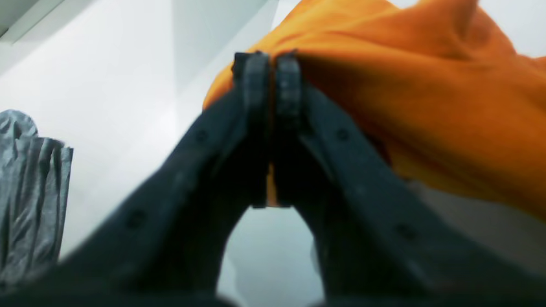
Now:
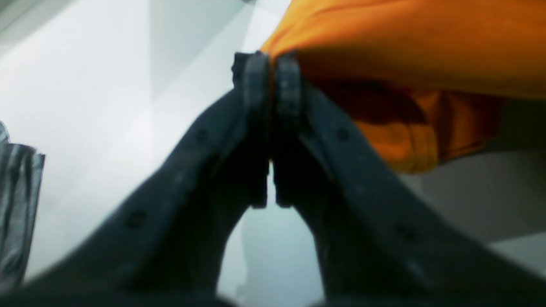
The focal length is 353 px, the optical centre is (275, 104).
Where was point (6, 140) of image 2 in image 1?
[36, 134]
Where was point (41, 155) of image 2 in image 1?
[70, 149]
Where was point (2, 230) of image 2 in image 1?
[35, 221]
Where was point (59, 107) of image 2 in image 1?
[86, 102]
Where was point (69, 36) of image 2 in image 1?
[94, 33]
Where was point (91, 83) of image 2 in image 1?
[116, 79]
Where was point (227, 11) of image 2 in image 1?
[250, 6]
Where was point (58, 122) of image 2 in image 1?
[85, 116]
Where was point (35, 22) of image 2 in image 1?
[60, 20]
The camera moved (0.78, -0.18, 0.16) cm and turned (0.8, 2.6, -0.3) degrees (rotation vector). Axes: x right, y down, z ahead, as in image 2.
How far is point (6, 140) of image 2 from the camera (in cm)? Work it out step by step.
In image 1: (36, 134)
Lens distortion: small
Without the rotation = (36, 134) rotated by (-0.8, -2.6, 0.3) degrees = (11, 139)
Disparity in x = 11 - 6 = 5 px, too small to triangulate
Estimated depth ≈ 56.6 cm
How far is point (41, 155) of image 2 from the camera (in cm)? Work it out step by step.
In image 1: (70, 149)
Lens distortion: small
Without the rotation = (70, 149) rotated by (-0.8, -2.6, 0.3) degrees = (47, 154)
Disparity in x = 47 - 41 = 6 px, too small to triangulate
Estimated depth ≈ 48.7 cm
